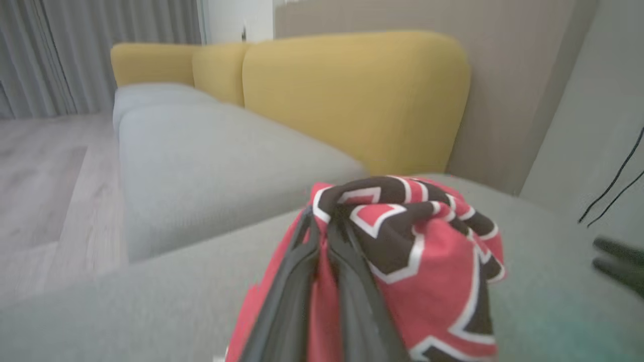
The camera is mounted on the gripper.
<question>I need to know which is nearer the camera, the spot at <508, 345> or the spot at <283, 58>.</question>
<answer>The spot at <508, 345></answer>
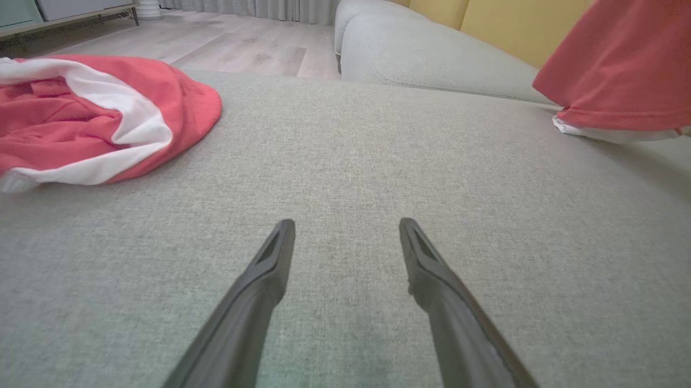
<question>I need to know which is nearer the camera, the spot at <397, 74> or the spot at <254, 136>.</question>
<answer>The spot at <254, 136></answer>
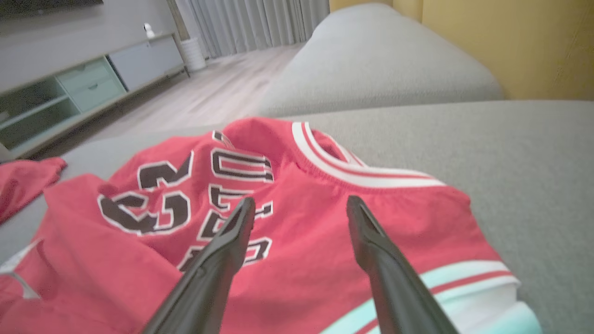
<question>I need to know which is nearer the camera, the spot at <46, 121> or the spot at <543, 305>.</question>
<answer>The spot at <543, 305></answer>
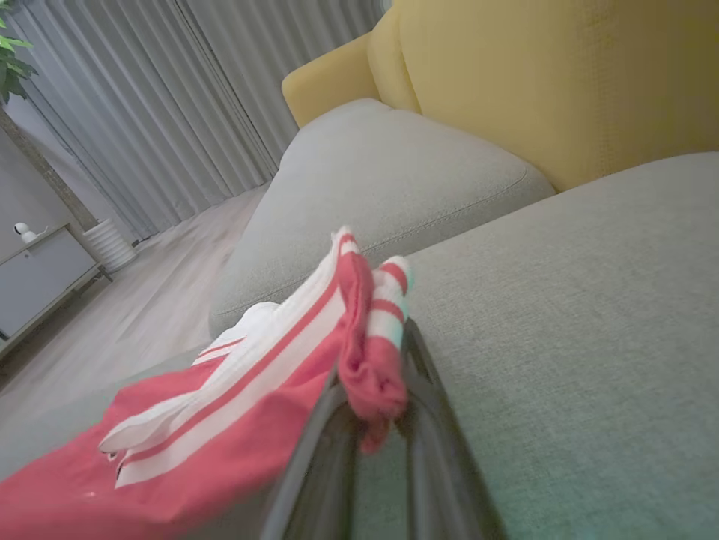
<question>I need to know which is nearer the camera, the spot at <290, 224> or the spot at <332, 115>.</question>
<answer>The spot at <290, 224></answer>
